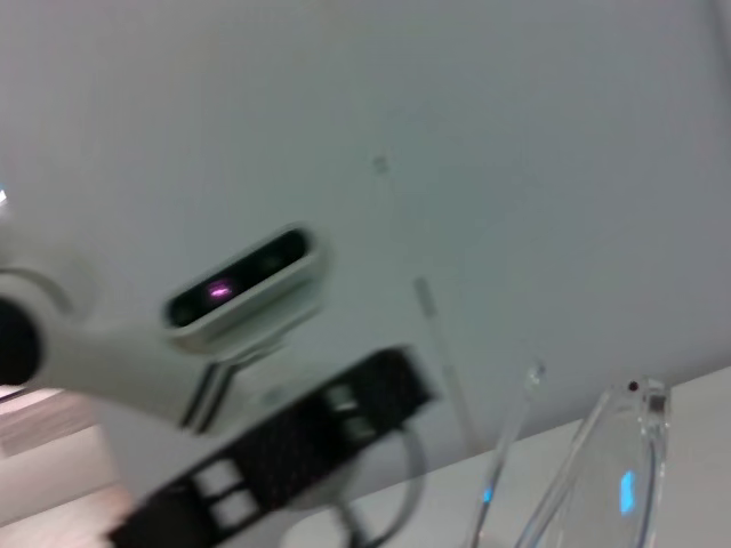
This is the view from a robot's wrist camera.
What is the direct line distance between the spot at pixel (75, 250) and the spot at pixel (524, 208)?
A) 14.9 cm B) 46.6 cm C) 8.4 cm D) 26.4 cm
B

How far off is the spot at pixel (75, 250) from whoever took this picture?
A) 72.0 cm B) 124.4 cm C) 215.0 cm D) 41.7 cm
A

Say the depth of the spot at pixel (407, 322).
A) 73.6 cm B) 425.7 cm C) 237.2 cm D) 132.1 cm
A

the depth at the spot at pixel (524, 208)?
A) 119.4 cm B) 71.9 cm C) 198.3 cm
B

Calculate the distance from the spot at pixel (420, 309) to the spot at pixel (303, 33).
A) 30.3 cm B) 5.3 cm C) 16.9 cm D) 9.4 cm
A

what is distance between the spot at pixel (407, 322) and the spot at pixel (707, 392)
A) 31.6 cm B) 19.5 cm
A

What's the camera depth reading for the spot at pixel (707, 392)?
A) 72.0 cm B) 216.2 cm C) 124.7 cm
A

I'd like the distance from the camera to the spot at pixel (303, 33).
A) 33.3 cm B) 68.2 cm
B

